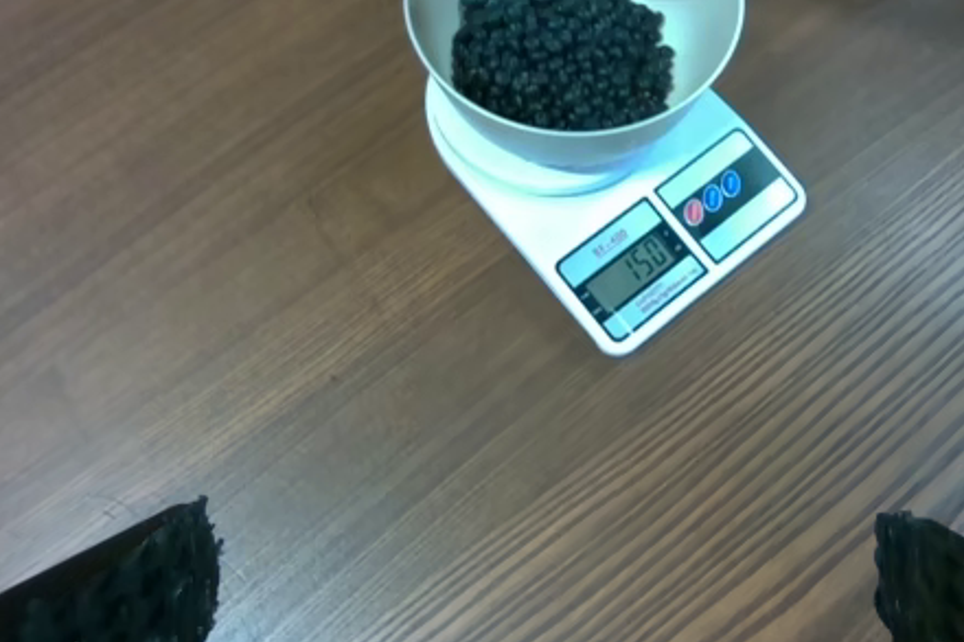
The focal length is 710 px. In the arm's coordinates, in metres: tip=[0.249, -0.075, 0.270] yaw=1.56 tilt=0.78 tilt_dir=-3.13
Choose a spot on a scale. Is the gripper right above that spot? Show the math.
Scale: pixel (636, 235)
Where the gripper would land: (569, 539)
Gap right in the image ≈ 0.035 m
Gap up in the image ≈ 0.159 m
Image right, in the arm's axes = (cos(yaw), sin(yaw)) = (cos(1.56), sin(1.56)) = (0.011, 1.000)
Image up, in the arm's axes = (-sin(yaw), cos(yaw)) = (-1.000, 0.011)
Move = gap right * image right + gap up * image up = 0.035 * (0.011, 1.000) + 0.159 * (-1.000, 0.011) = (-0.159, 0.037) m
Target = tip + move = (0.249, -0.075) + (-0.159, 0.037) = (0.090, -0.038) m
Distance to move = sqrt((-0.159)^2 + 0.037^2) = 0.163 m
Lined up (within 0.02 m)? 0.163 >= 0.02, so no
